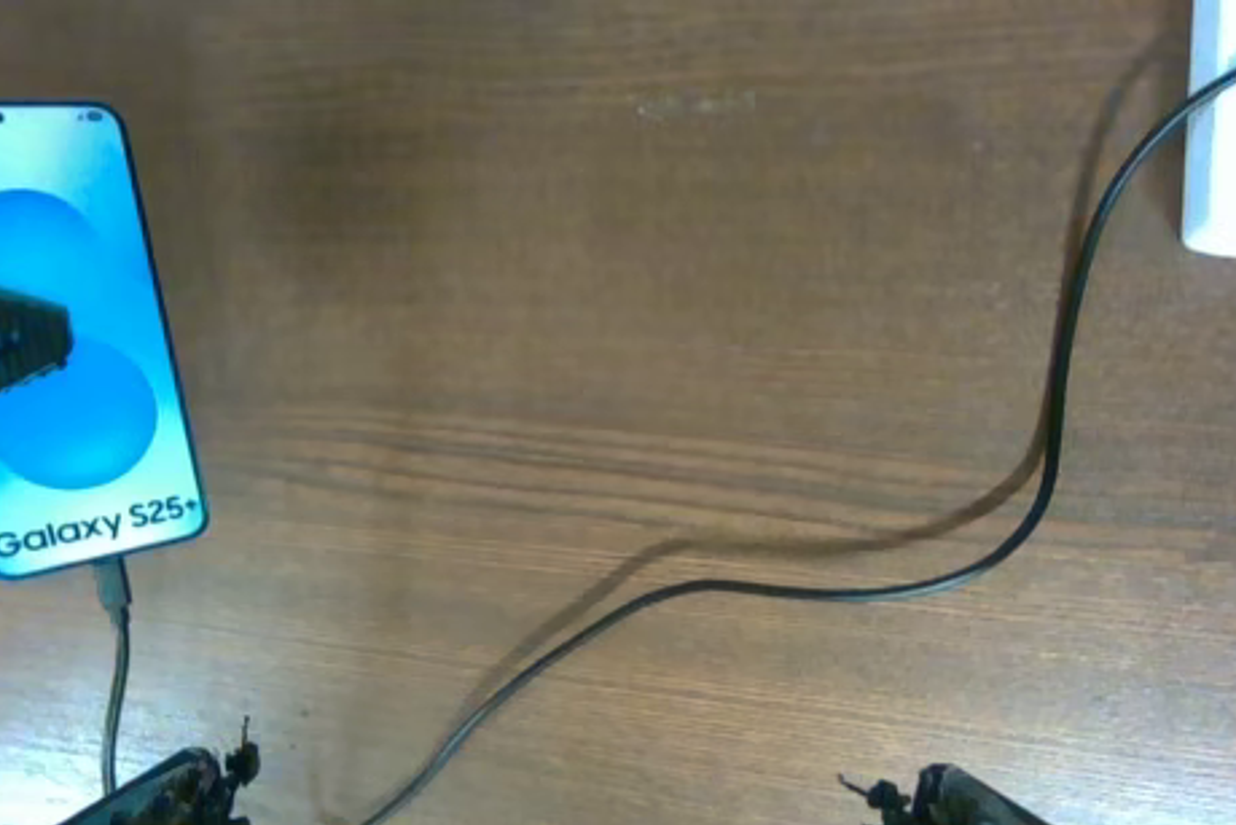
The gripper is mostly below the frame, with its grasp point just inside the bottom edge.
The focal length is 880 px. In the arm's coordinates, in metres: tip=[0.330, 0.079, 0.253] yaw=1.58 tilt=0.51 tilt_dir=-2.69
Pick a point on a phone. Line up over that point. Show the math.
Phone: at (1, 176)
Going straight down, the gripper lands at: (735, 588)
Error right in the picture ≈ -0.230 m
Error up in the picture ≈ 0.141 m
Picture right, in the arm's axes = (cos(yaw), sin(yaw)) = (cos(1.58), sin(1.58)) = (-0.009, 1.000)
Picture up, in the arm's axes = (-sin(yaw), cos(yaw)) = (-1.000, -0.009)
Move = error right × picture right + error up × picture up = -0.230 × (-0.009, 1.000) + 0.141 × (-1.000, -0.009) = (-0.139, -0.231) m
Goal = tip + move = (0.330, 0.079) + (-0.139, -0.231) = (0.191, -0.152) m
Distance to move = √((-0.139)² + (-0.231)²) = 0.270 m
Lined up before moving (within 0.02 m)? 0.270 ≥ 0.02, so no
